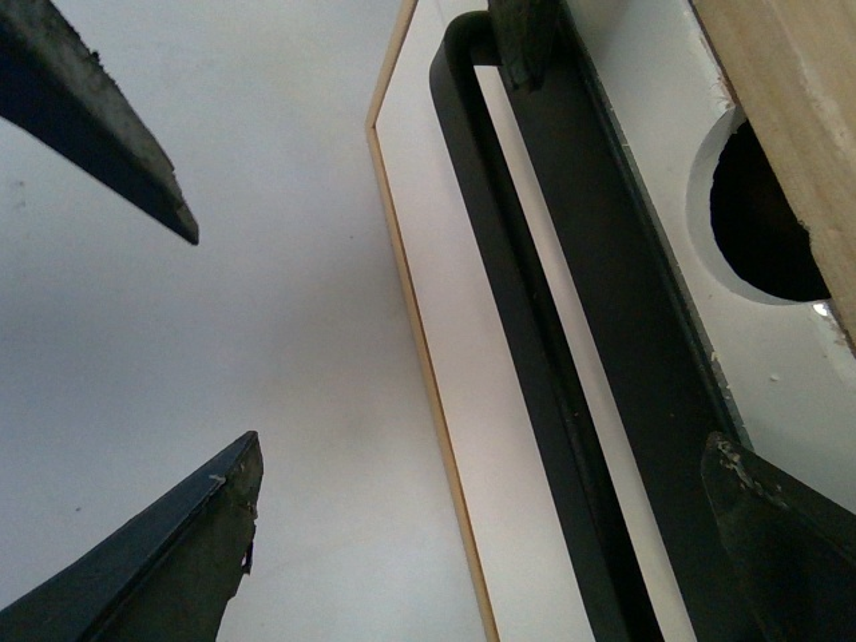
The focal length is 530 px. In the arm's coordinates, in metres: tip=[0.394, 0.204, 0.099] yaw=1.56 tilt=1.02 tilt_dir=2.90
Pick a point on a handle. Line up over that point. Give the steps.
Handle: pixel (523, 321)
Going straight down, the gripper lands at: (317, 526)
Offset right in the image ≈ 0.012 m
Offset up in the image ≈ 0.027 m
Image right, in the arm's axes = (cos(yaw), sin(yaw)) = (cos(1.56), sin(1.56)) = (0.011, 1.000)
Image up, in the arm's axes = (-sin(yaw), cos(yaw)) = (-1.000, 0.011)
Move = offset right × image right + offset up × image up = 0.012 × (0.011, 1.000) + 0.027 × (-1.000, 0.011) = (-0.027, 0.012) m
Goal = tip + move = (0.394, 0.204) + (-0.027, 0.012) = (0.367, 0.216) m
Distance to move = √((-0.027)² + 0.012²) = 0.030 m
Lined up before the move (within 0.02 m)? 0.030 ≥ 0.02, so no
